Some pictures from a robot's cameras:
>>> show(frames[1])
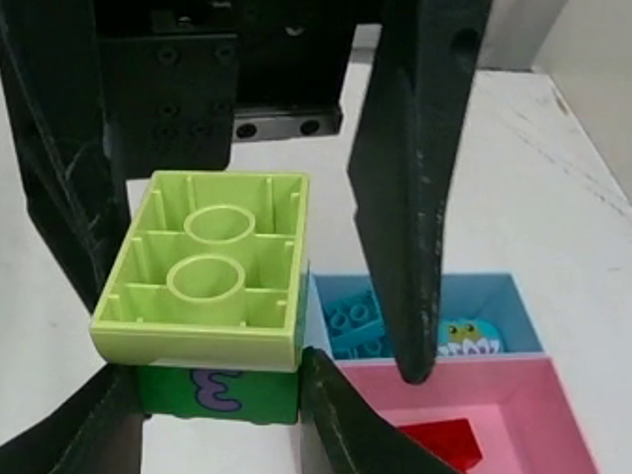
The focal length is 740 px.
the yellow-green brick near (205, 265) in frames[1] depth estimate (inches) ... 5.0
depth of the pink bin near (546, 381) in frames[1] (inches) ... 21.1
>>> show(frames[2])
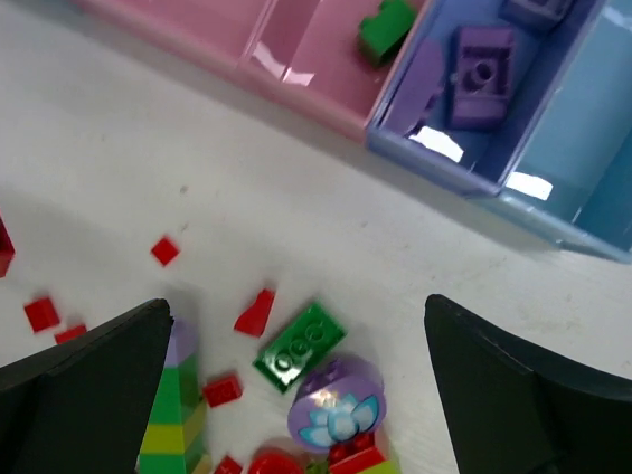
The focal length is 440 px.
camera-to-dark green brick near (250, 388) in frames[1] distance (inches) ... 5.0
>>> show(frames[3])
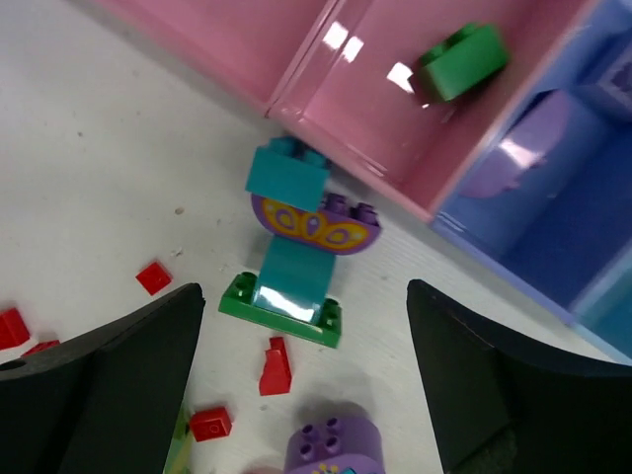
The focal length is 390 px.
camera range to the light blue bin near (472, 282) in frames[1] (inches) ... 22.8
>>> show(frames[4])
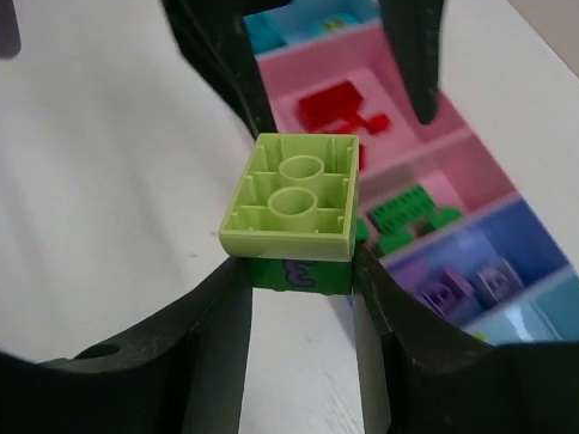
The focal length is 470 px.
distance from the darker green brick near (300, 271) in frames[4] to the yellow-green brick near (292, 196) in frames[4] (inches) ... 0.8
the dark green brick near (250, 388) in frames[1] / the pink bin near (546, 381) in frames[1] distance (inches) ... 17.8
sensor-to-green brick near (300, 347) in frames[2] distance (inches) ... 12.0
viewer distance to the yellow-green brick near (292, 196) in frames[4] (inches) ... 5.1
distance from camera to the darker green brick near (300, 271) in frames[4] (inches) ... 5.3
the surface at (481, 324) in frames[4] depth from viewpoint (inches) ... 14.0
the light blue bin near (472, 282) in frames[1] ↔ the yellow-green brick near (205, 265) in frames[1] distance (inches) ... 18.7
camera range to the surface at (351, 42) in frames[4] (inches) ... 18.8
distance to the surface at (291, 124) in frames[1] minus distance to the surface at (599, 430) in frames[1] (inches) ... -14.9
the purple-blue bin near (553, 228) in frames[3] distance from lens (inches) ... 7.9
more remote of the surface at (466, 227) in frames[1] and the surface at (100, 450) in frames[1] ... surface at (466, 227) in frames[1]
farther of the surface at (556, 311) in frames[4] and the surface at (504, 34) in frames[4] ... surface at (504, 34) in frames[4]
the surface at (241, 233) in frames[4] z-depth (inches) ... 4.7
